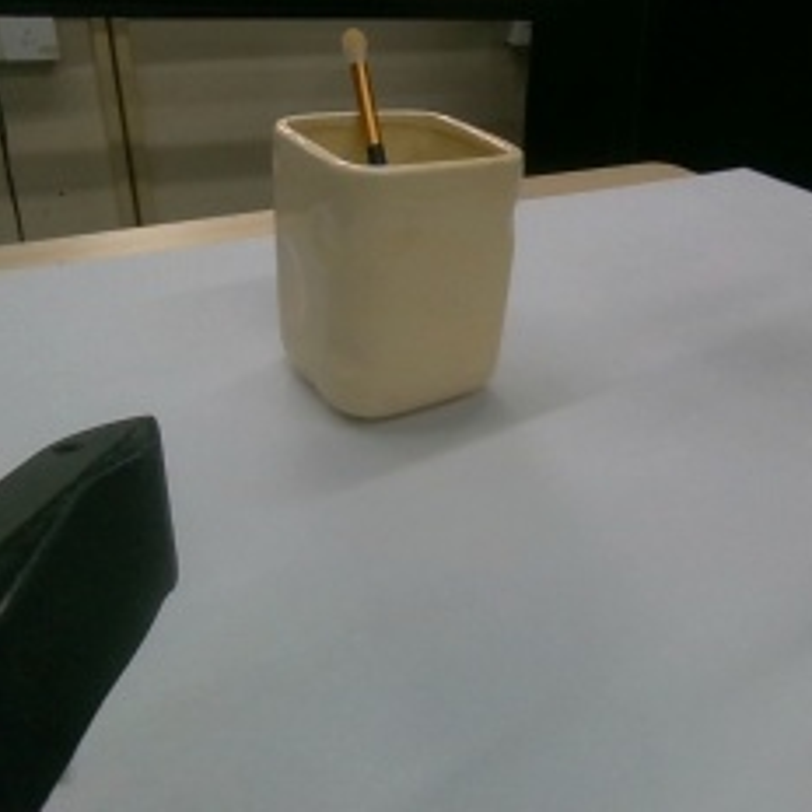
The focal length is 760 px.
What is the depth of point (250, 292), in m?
0.414
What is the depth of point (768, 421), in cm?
35.0
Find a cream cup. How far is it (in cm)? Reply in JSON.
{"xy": [397, 264], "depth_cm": 27.7}
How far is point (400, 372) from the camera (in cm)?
30.6
